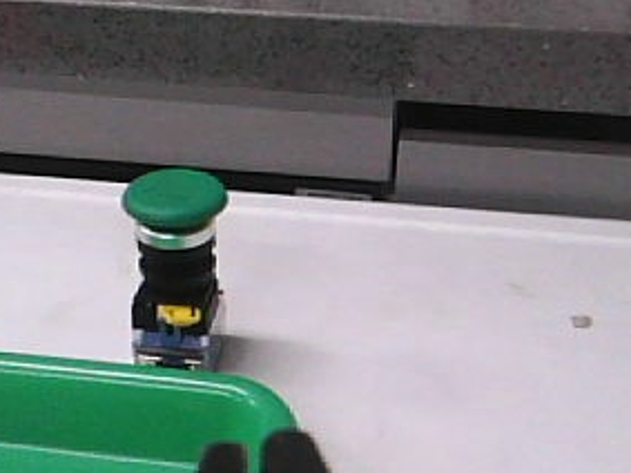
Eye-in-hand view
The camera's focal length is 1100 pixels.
Prompt: Could you check if point (571, 221) is closer to the camera than 40 cm?
Response: nope

Prompt: Point (498, 355) closer than 27 cm to the lens?
Response: nope

Prompt: Compute the depth of point (574, 384) in camera coordinates. Tell me briefly.
Response: The camera depth at point (574, 384) is 43.1 cm.

Prompt: Depth to point (476, 195), please. Tell me briefly.
Response: Point (476, 195) appears at a camera distance of 55.7 cm.

Prompt: Depth reading at point (253, 375)? Tell me briefly.
Response: The camera sees point (253, 375) at a depth of 42.9 cm.

